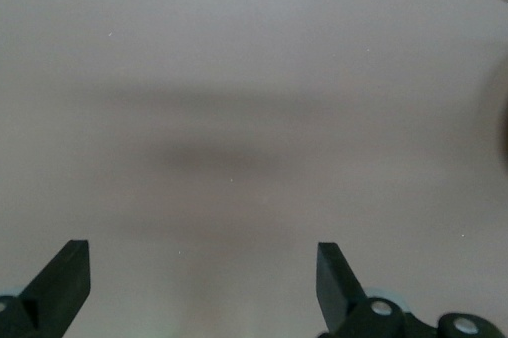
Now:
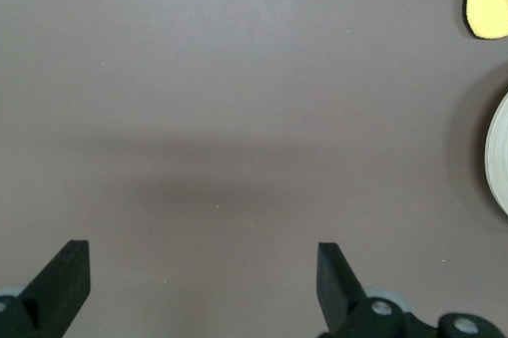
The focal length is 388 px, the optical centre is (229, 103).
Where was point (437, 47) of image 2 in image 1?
[470, 13]
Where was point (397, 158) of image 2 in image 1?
[420, 132]
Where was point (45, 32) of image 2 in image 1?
[47, 0]
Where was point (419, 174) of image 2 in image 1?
[443, 149]
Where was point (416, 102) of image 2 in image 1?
[444, 73]
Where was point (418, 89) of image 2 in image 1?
[447, 59]
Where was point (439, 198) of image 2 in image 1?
[463, 174]
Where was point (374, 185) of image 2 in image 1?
[394, 160]
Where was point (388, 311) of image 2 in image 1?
on the gripper
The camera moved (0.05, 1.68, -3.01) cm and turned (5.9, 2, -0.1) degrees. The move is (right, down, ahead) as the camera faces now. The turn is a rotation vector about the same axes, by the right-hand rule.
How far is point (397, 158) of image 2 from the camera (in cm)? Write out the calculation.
In image 1: (420, 132)
Lens distortion: small
Without the rotation = (420, 132) rotated by (-5.9, -2, 0.1) degrees = (406, 172)
Disparity in y = 172 - 158 = 14 px
Pixels from centre = 172 - 103 = 69 px
Depth = (focal length * move down - pixels from centre * move ahead) / disparity = (388 * 1.68 - 69 * (-3.01)) / 14 = (651.84 - (-207.69)) / 14 = 859.53 / 14 = 61.4 cm
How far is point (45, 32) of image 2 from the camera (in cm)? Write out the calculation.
In image 1: (47, 0)
Lens distortion: small
Without the rotation = (47, 0) rotated by (-5.9, -2, 0.1) degrees = (35, 40)
Disparity in x = 35 - 45 = -10 px
Pixels from centre = 35 - 229 = -194 px
Depth = (focal length * move right - pixels from centre * move ahead) / disparity = (388 * 0.05 - (-194) * (-3.01)) / (-10) = (19.4 - 583.94) / (-10) = -564.54 / (-10) = 56.5 cm
